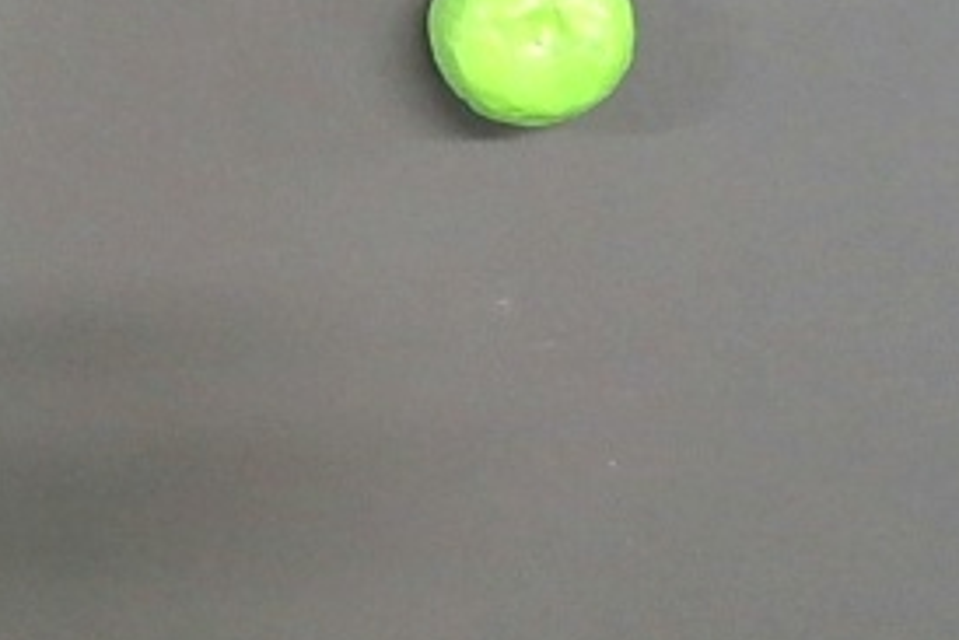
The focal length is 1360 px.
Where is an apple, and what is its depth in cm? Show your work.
Location: (530, 29)
Opposite edges: (425, 29), (635, 29)
Apparent size = 635 − 425 = 210 px
Physical size ≈ 7.5 cm
Distance from the camera = focal length × physical size ÷ apparent size = 1360 × 7.5 ÷ 210 = 48.6 cm
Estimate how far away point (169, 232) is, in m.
0.555
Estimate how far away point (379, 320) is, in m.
0.561
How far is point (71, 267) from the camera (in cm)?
55.9
